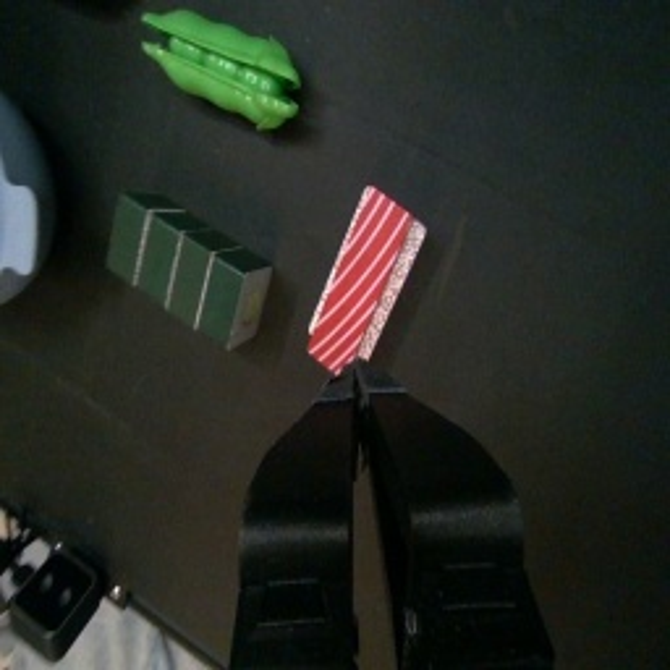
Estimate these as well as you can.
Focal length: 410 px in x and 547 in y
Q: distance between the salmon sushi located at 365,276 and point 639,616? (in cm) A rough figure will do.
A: I'd say 21 centimetres.
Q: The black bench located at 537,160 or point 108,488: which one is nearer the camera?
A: The black bench located at 537,160 sits closer.
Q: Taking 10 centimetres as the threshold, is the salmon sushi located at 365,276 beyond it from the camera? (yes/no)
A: Yes.
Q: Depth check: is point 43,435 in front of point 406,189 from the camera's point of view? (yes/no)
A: No.
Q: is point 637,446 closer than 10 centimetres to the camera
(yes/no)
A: No.
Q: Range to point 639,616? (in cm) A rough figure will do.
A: Maybe 22 centimetres.
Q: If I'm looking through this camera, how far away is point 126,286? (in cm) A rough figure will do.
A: Roughly 29 centimetres from the viewpoint.
